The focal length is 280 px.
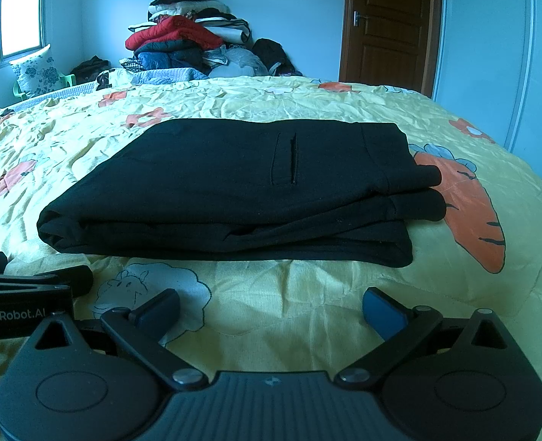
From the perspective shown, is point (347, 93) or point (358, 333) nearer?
point (358, 333)

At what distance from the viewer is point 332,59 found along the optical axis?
7.318 ft

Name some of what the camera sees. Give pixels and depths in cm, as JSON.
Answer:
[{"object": "black pants", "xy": [237, 191], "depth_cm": 18.3}, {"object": "yellow carrot-print bedspread", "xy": [313, 298], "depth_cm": 15.1}]

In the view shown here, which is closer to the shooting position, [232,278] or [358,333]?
[358,333]

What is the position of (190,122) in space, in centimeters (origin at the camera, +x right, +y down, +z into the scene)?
(-9.7, -11.7, 31.8)

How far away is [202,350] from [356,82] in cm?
263.7

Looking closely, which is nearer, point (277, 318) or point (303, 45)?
point (277, 318)

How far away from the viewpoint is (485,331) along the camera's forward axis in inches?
2.64

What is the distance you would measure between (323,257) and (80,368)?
0.474 feet

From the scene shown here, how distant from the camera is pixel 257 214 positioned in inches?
6.43

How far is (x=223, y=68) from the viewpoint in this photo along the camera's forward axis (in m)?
1.87

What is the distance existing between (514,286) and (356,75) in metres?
2.56

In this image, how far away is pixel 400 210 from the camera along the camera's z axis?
0.558 feet

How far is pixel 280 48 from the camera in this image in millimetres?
2157

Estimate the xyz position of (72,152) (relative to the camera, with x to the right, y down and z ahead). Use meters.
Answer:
(-0.294, -0.102, 0.337)

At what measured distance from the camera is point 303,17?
2023mm

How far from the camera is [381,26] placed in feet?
6.33

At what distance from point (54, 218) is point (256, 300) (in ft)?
0.53
